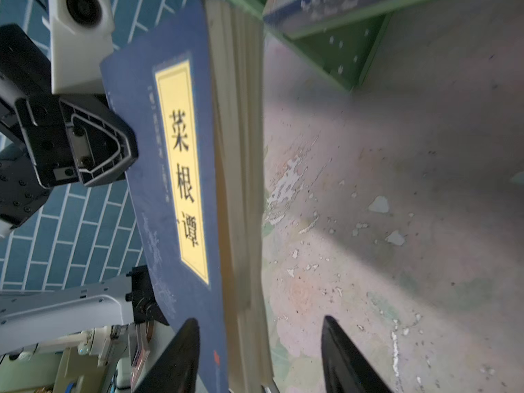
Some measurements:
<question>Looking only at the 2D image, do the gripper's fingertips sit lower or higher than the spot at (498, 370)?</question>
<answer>Higher</answer>
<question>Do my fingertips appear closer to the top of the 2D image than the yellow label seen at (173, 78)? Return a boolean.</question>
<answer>False</answer>
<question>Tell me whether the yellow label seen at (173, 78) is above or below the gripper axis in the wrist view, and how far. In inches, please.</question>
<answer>3.3 up</answer>
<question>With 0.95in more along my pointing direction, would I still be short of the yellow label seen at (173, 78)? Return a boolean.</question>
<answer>True</answer>
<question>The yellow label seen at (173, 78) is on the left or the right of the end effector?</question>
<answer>left</answer>
